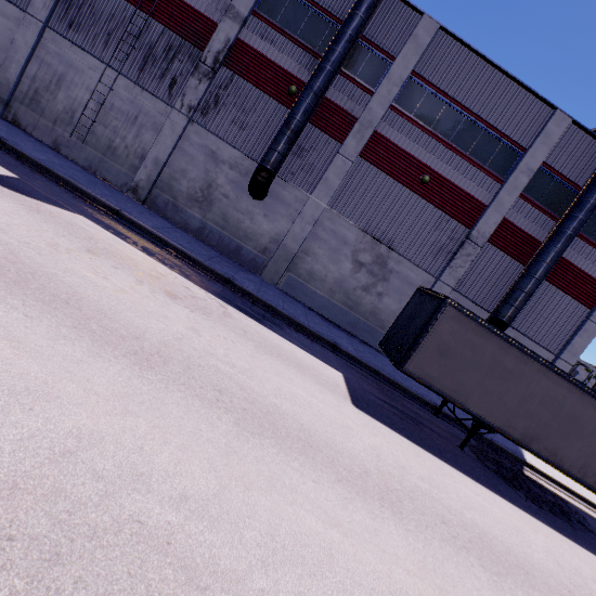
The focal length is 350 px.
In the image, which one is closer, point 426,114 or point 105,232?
point 105,232

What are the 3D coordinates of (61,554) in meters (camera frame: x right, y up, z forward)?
(-1.88, -2.01, 2.80)

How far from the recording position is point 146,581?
3.01 m

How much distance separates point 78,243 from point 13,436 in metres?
6.48

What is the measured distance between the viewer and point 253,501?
4516 mm

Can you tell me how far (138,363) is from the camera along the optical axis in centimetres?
559

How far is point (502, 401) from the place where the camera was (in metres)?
11.8

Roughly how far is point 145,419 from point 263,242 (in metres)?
14.1

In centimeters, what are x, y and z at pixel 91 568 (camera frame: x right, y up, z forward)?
(-165, -215, 284)

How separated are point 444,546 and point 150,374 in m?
5.77

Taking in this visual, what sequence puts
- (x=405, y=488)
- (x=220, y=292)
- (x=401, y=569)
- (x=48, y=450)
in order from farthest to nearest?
(x=220, y=292), (x=405, y=488), (x=401, y=569), (x=48, y=450)

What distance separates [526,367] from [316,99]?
43.8ft

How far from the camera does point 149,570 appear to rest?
10.1 ft

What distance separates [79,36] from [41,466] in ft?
67.5

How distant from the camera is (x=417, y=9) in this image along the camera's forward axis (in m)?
15.8

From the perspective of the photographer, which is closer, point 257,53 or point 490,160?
point 257,53

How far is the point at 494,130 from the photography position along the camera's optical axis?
17.3 m

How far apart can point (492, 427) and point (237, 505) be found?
34.7 feet

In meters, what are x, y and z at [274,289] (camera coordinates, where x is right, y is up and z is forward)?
(-1.20, 0.46, 17.30)

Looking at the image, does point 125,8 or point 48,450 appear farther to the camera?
point 125,8

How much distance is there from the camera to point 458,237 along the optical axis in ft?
59.9

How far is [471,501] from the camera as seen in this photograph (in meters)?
8.80

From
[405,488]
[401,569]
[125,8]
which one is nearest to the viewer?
[401,569]
